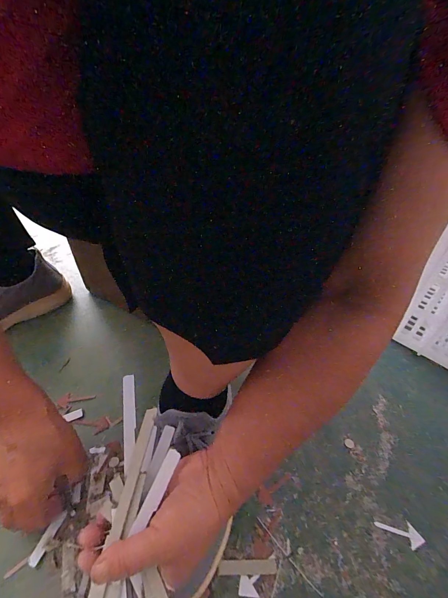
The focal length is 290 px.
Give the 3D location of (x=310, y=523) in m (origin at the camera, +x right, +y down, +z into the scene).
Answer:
(0.092, 0.238, 0.306)

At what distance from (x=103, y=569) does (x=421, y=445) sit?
1.247ft

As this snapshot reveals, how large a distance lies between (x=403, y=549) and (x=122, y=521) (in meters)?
0.281

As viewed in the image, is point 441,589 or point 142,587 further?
point 441,589

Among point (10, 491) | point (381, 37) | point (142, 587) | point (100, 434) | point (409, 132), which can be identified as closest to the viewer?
point (409, 132)

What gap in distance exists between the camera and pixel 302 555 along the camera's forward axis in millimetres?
285

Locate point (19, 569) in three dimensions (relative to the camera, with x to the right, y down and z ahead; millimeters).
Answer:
(-192, 254, 271)

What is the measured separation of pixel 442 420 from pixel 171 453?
38.6 centimetres

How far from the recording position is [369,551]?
29.0cm

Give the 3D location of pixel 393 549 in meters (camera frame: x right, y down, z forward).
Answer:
(0.171, 0.253, 0.291)

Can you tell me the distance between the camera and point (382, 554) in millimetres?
288

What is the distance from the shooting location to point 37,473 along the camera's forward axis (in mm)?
264

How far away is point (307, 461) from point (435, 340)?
32.5 cm

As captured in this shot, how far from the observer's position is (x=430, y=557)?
287 mm

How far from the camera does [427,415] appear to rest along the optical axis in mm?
411

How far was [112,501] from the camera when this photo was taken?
0.245m

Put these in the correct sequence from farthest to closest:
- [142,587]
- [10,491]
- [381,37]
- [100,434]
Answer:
[100,434] > [10,491] > [142,587] > [381,37]

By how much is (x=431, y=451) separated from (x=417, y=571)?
13.7cm

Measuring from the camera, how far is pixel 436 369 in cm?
46.0

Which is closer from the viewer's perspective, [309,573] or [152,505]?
[152,505]

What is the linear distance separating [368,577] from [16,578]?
1.080 ft

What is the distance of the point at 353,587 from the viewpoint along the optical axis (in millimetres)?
268

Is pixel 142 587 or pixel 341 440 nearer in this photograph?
pixel 142 587
